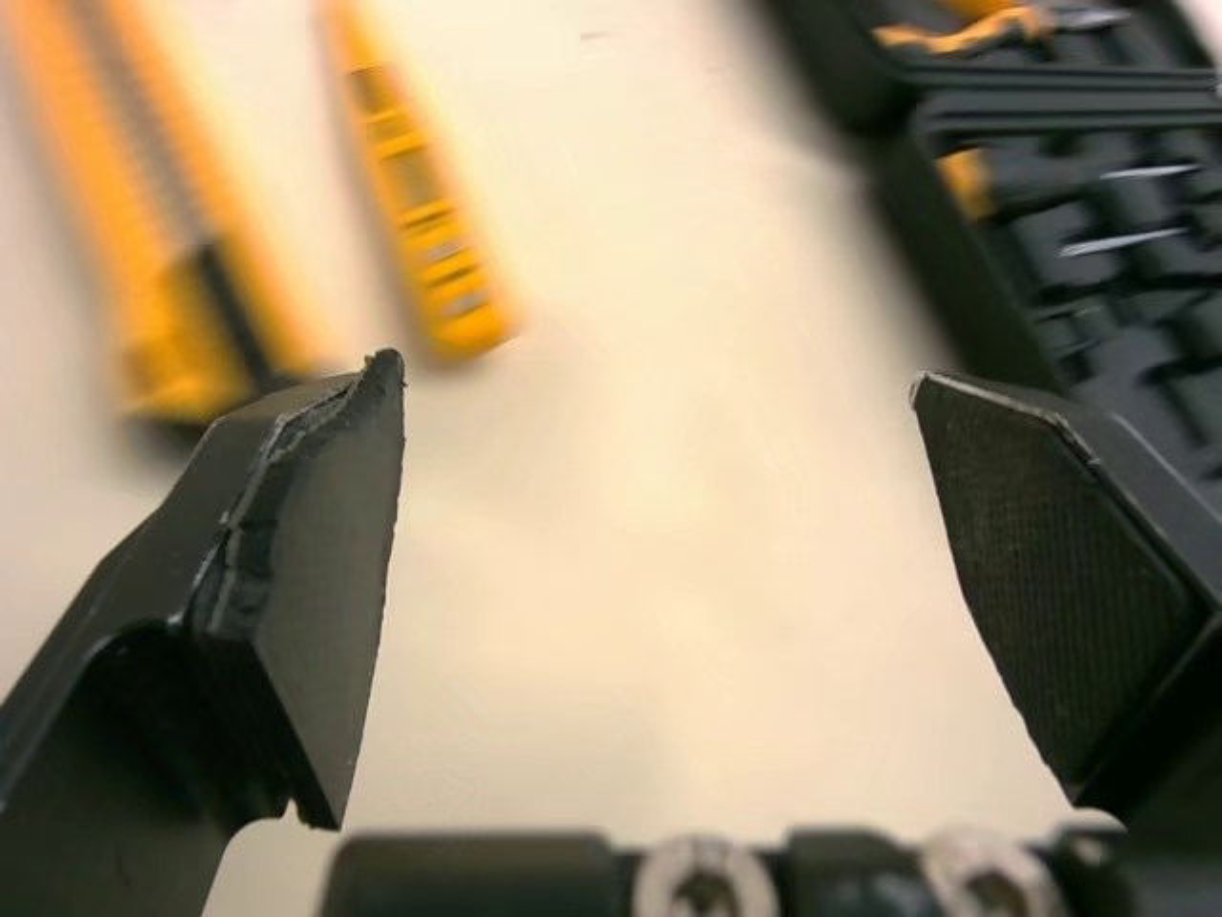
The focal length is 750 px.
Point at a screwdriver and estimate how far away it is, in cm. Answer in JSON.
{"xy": [995, 180], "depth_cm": 21.9}
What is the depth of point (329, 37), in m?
0.178
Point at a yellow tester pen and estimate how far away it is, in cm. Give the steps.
Pixel: (447, 281)
Edge pixels: (372, 190), (439, 160)
Size in pixels = √((439 − 372)² + (190 − 160)²) = 73 px
True size ≈ 1.6 cm
Distance = focal length × true size ÷ size in pixels = 750 × 1.6 ÷ 73 = 16.4 cm
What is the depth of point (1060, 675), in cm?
6.9
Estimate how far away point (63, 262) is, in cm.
13.3
